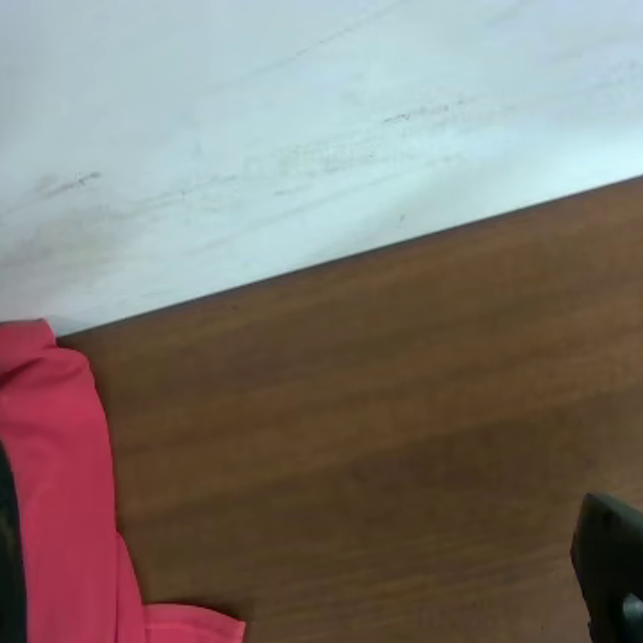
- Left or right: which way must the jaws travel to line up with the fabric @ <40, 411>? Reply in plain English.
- Confirmed: left.
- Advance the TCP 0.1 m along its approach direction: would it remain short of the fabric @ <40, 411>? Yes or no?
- Yes.
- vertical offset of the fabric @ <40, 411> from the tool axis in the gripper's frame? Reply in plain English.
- The gripper should go 0.174 m down.
